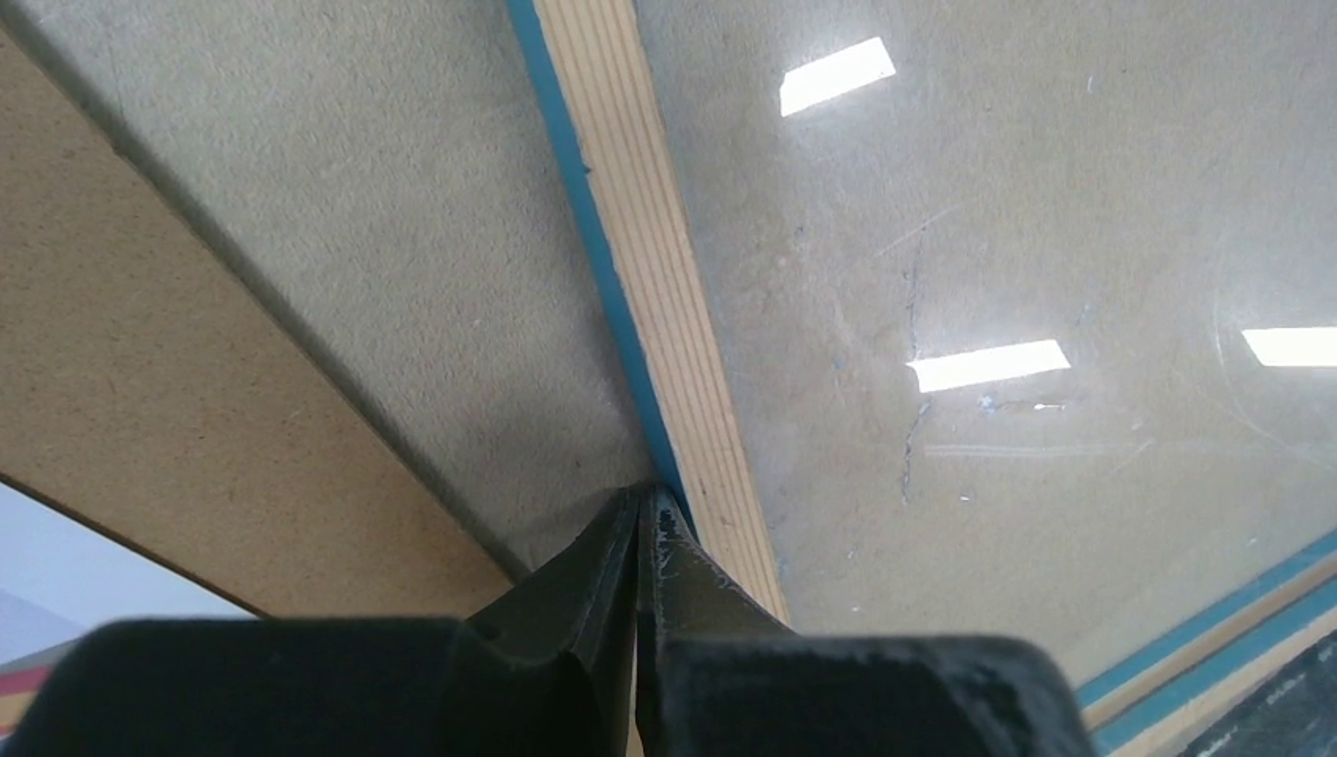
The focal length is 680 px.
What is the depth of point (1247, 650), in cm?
28.3
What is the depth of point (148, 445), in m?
0.109
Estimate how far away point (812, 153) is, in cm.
13.9
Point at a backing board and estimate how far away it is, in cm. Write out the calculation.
Pixel: (160, 379)
Opposite edges: (47, 501), (258, 304)
Apparent size = sqrt((258 - 47)**2 + (501 - 304)**2) = 289 px
Physical size ~ 4.5 cm
Distance from the camera = focal length * physical size / apparent size = 680 * 4.5 / 289 = 10.6 cm
